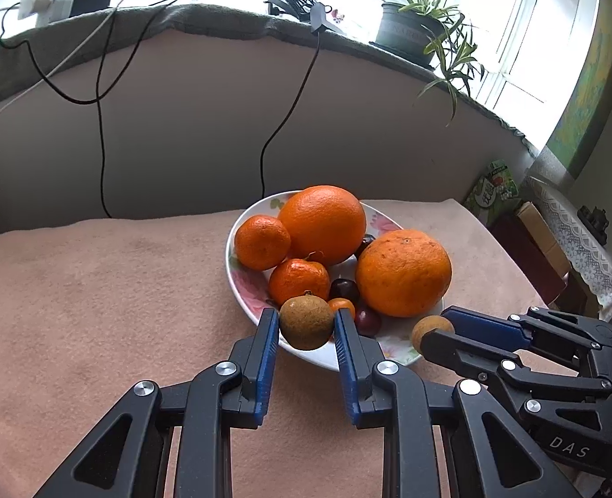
the spot at column 385, row 63 observed depth: 13.5 inches
distance from camera to the spot at column 157, row 108: 10.3 inches
the spot at column 154, row 264 range from camera: 7.5 inches
est. distance the spot at column 385, row 63 to the spot at column 157, row 108: 13.2 inches
Euclidean the spot at column 154, row 264–the spot at column 370, row 272: 6.4 inches
the spot at column 323, row 292 observed depth: 7.1 inches
nearer the camera, the spot at column 307, row 458 or the spot at column 370, row 272: the spot at column 307, row 458
measured distance the spot at column 419, row 57 to the spot at column 307, row 458: 23.5 inches
